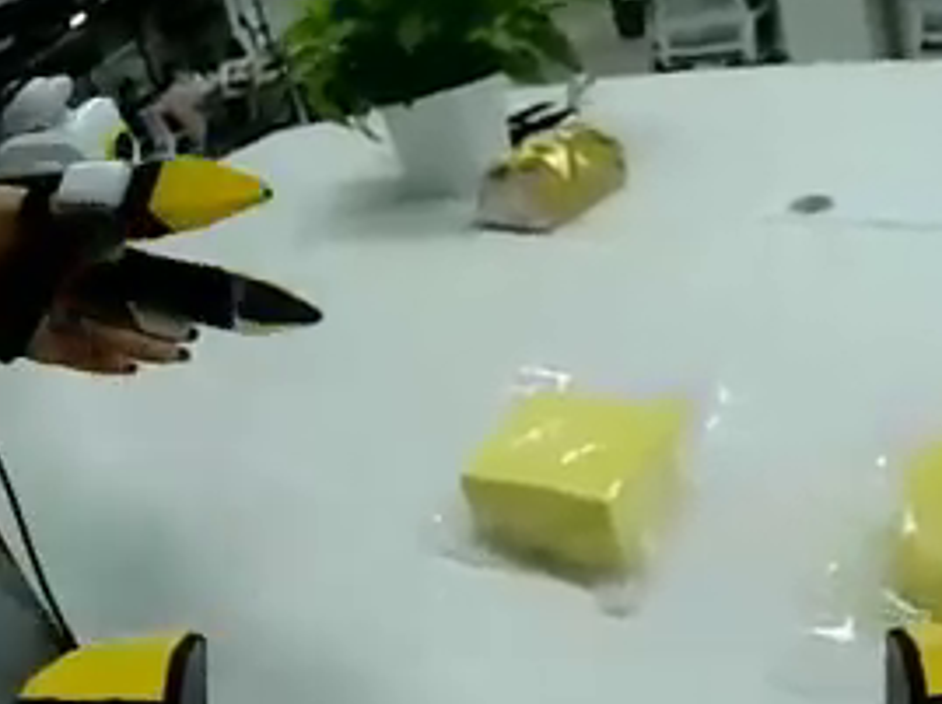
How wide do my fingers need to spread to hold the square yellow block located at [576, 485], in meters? roughly 0.097 meters
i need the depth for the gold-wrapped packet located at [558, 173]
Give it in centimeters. 69.4 centimeters.
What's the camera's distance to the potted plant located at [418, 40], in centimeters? I'd estimate 72.5 centimeters.
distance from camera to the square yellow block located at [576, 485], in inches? The camera is 12.2 inches from the square yellow block located at [576, 485].
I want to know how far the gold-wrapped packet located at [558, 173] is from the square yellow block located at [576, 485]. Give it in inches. Roughly 17.2 inches in a straight line.
